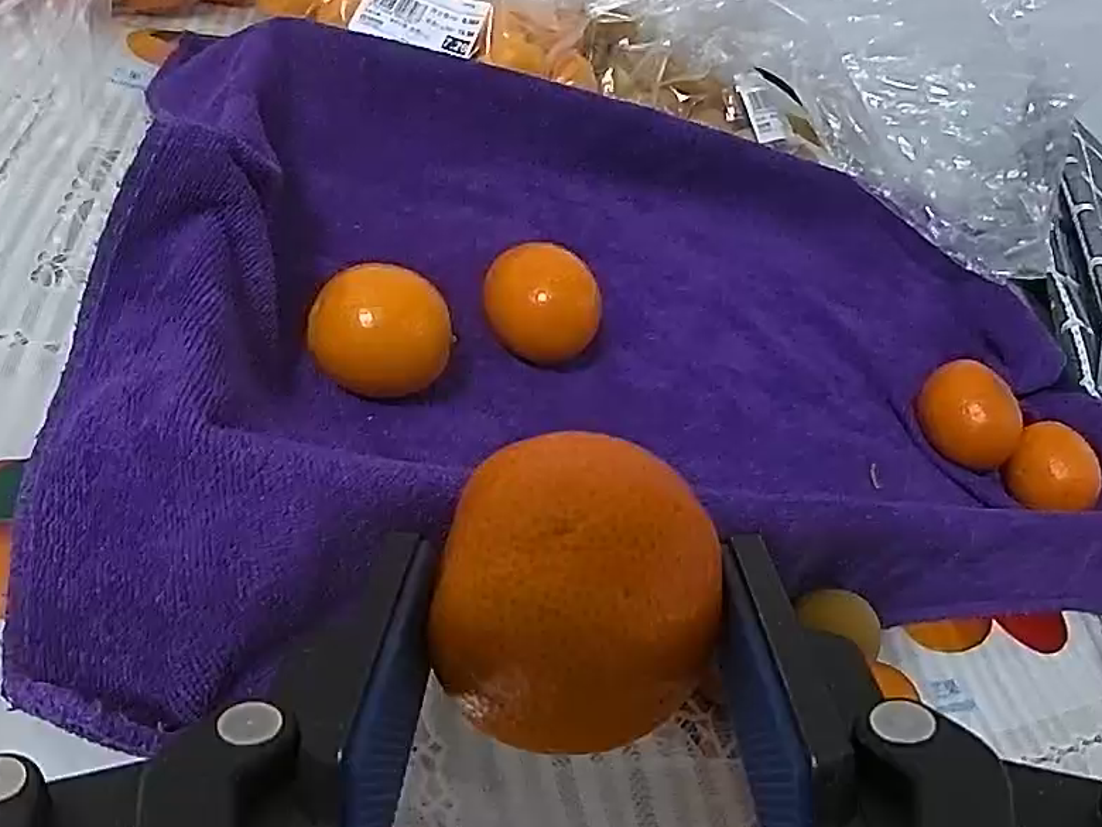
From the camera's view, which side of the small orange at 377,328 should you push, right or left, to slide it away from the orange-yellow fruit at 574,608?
Right

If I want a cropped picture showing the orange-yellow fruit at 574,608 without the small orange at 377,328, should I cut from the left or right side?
Left

